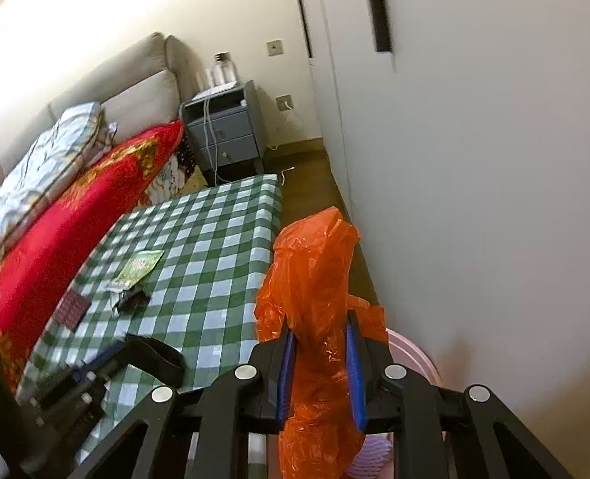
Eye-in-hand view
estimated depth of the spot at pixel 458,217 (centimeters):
18
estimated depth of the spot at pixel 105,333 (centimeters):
37
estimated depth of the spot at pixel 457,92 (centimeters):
14
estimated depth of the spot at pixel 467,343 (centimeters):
19
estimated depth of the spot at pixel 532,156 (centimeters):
9
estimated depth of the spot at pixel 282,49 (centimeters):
128
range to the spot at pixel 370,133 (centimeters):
41
